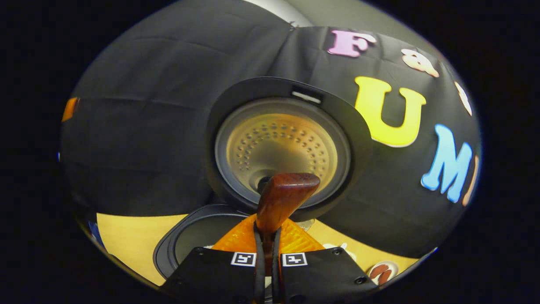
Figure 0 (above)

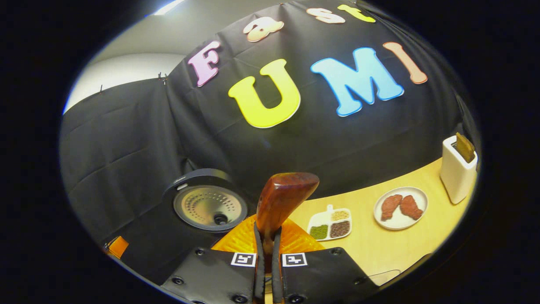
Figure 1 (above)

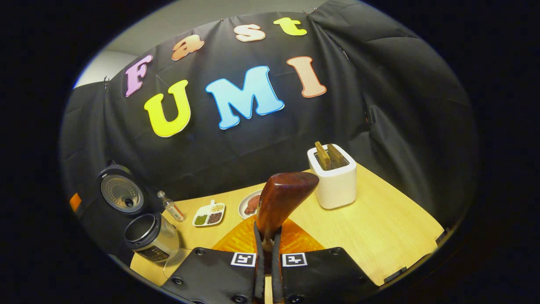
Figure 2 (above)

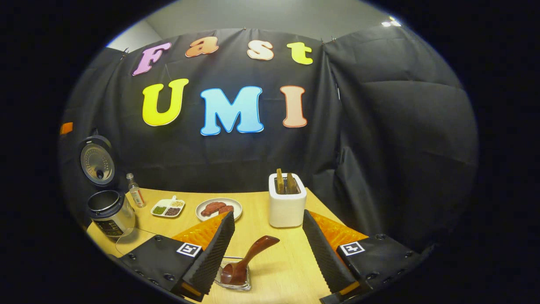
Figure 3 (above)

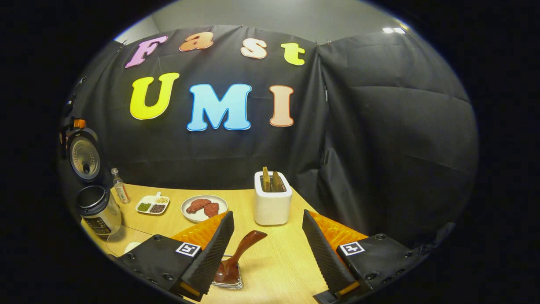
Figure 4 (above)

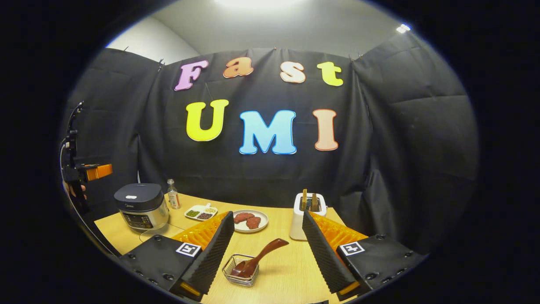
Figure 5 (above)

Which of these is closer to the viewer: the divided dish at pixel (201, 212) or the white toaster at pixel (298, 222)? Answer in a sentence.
From the camera's viewpoint, the closer of the divided dish at pixel (201, 212) and the white toaster at pixel (298, 222) is the white toaster.
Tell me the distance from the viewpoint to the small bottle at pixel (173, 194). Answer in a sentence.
The estimated depth of the small bottle at pixel (173, 194) from the camera is 24.1 inches.
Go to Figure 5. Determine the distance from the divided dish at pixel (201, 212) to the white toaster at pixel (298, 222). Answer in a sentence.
The white toaster at pixel (298, 222) lies at a distance from the divided dish at pixel (201, 212) of about 20.3 inches.
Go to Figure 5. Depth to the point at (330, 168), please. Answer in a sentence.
The point at (330, 168) has a depth from the camera of 34.0 inches.
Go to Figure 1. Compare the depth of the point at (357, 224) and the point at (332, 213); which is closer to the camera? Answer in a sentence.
Looking at the point at (357, 224) and the point at (332, 213), the camera sits closer to the point at (357, 224).
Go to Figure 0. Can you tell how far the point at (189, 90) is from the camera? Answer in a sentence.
The camera sees the point at (189, 90) at a depth of 21.5 inches.
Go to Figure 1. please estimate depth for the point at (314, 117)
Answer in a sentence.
Measured from the camera, the point at (314, 117) is 22.6 inches away.
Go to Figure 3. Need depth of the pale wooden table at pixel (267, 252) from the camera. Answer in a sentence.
The pale wooden table at pixel (267, 252) has a depth from the camera of 12.2 inches.
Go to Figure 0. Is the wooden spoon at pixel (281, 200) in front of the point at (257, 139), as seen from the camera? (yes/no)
Yes
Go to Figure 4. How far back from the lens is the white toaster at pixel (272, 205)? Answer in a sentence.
The photo places the white toaster at pixel (272, 205) at a depth of 16.2 inches.
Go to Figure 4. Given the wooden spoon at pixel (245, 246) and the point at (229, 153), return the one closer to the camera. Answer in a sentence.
Weighing the wooden spoon at pixel (245, 246) against the point at (229, 153) for camera distance, the nearer is the wooden spoon at pixel (245, 246).
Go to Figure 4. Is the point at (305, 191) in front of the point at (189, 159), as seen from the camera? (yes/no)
No
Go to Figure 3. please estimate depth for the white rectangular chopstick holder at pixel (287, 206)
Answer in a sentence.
The camera depth at the white rectangular chopstick holder at pixel (287, 206) is 15.8 inches.
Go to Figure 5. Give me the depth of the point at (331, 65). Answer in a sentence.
The depth of the point at (331, 65) is 33.9 inches.
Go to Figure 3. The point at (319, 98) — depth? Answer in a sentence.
Measured from the camera, the point at (319, 98) is 32.5 inches away.
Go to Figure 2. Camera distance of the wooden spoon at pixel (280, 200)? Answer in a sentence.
Looking through the camera, the wooden spoon at pixel (280, 200) is about 3.1 inches away.
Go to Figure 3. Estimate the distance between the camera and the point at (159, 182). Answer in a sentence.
In camera coordinates, the point at (159, 182) has a depth of 26.8 inches.
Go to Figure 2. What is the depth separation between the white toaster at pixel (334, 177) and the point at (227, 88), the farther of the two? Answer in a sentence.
The distance from the camera to the point at (227, 88) exceeds that to the white toaster at pixel (334, 177) by 12.5 inches.
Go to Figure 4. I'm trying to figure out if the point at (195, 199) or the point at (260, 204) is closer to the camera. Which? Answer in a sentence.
When the point at (195, 199) and the point at (260, 204) are compared by distance to the camera, the closer is the point at (260, 204).
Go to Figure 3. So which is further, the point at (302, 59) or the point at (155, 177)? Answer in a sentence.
As for the point at (302, 59) and the point at (155, 177), the farther away is the point at (302, 59).
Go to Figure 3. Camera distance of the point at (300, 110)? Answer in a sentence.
The point at (300, 110) sits 32.7 inches from the camera.
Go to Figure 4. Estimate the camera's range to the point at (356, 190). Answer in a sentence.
From where the picture was taken, the point at (356, 190) is about 26.6 inches away.
